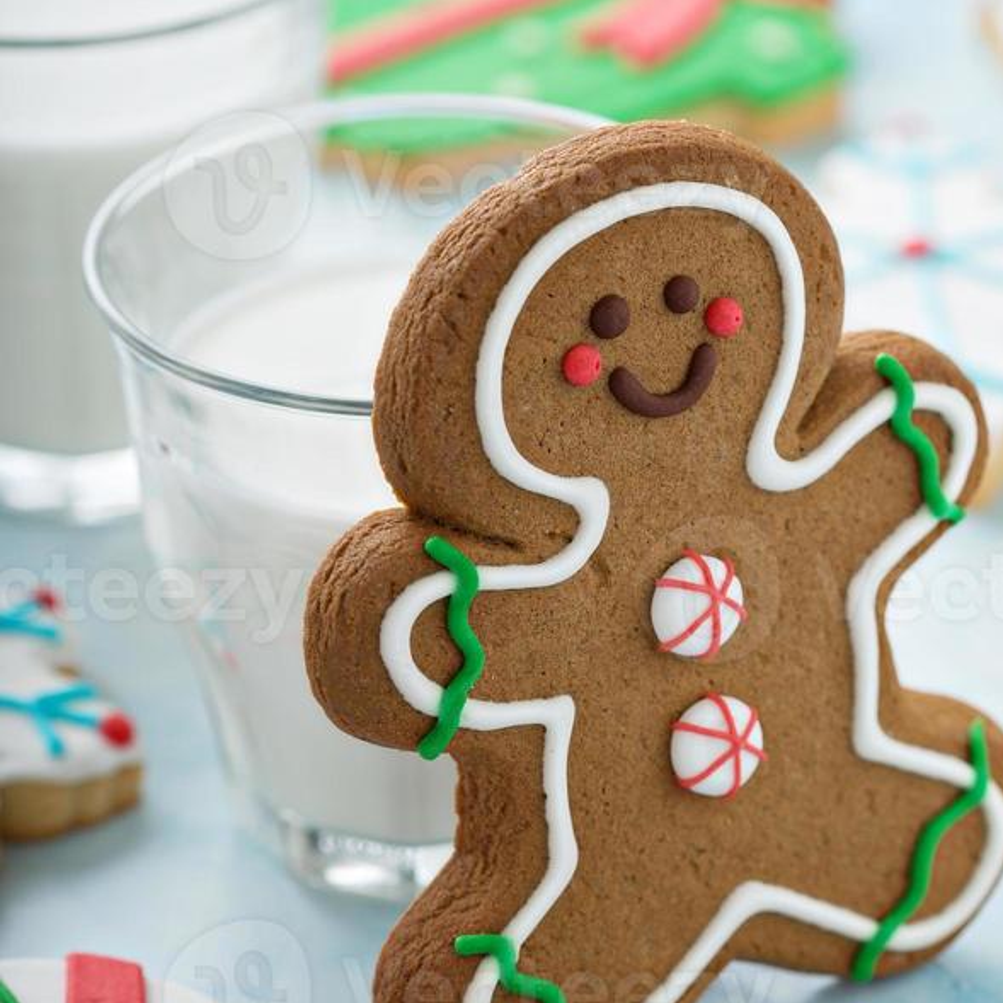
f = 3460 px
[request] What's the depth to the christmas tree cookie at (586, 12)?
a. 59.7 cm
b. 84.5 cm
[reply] a
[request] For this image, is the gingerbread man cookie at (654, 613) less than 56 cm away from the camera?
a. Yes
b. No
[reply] a
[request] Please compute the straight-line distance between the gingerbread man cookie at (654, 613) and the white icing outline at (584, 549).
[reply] 1.3 cm.
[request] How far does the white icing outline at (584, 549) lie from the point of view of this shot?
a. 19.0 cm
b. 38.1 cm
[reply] b
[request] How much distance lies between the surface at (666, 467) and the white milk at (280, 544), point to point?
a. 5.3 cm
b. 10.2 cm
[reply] a
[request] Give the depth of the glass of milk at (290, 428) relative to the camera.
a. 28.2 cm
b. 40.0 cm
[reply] b
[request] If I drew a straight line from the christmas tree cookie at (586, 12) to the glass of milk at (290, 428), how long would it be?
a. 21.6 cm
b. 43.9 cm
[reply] a
